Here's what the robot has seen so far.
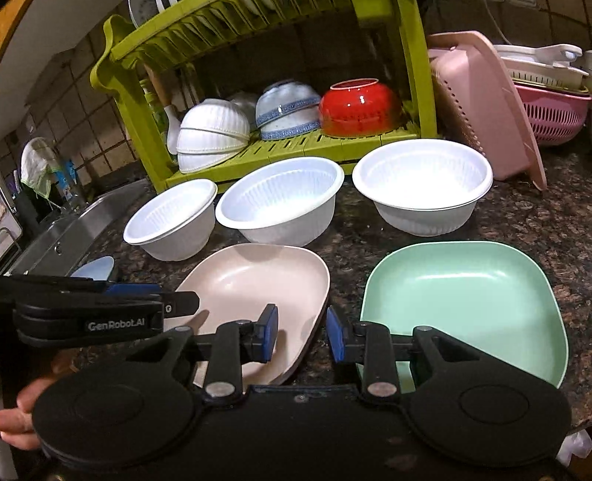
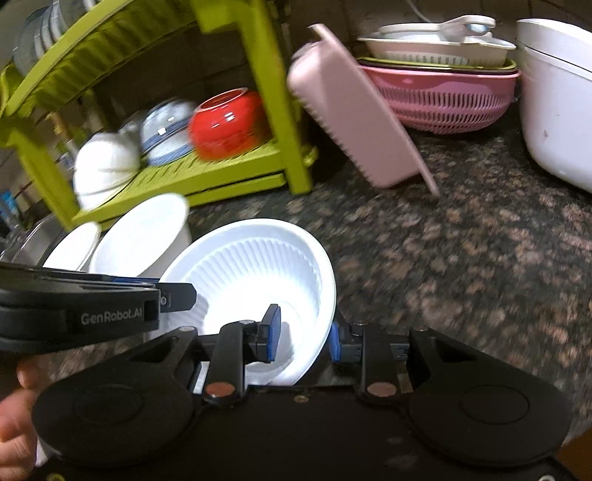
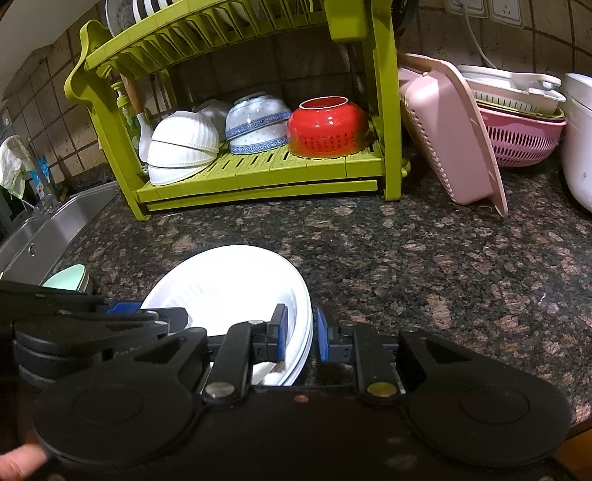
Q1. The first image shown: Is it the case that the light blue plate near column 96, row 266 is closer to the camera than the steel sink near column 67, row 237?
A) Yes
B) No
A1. A

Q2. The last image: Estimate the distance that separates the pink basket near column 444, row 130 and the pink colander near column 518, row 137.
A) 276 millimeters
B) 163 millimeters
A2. B

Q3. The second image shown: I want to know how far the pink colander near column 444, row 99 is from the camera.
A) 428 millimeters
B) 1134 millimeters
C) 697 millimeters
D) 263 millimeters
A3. D

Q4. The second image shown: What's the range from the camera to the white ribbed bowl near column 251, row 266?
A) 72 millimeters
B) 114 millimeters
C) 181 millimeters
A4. C

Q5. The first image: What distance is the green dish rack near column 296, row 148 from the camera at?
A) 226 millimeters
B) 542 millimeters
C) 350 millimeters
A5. C

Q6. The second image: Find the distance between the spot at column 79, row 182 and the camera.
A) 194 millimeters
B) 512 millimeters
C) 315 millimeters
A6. C

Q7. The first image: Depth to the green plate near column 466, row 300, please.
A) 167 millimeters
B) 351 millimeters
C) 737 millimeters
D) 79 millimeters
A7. A

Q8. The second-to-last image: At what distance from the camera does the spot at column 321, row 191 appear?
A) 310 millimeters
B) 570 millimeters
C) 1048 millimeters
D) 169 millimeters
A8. A

